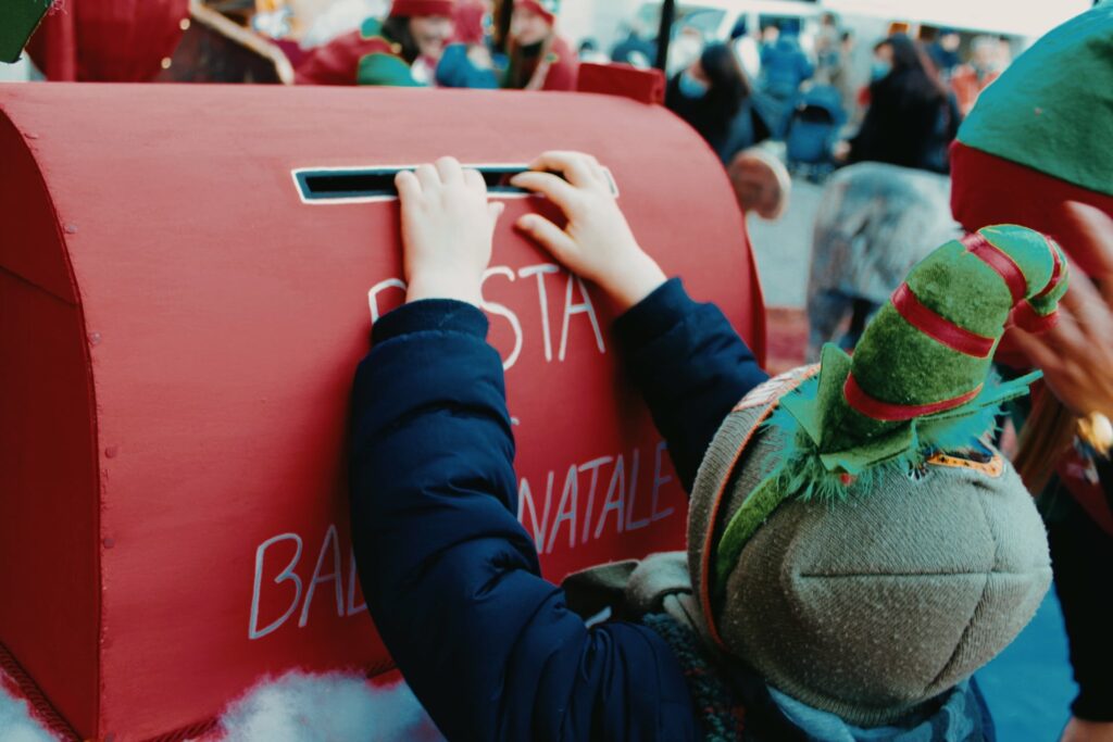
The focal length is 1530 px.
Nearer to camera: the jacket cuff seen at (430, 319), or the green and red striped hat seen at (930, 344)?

green and red striped hat

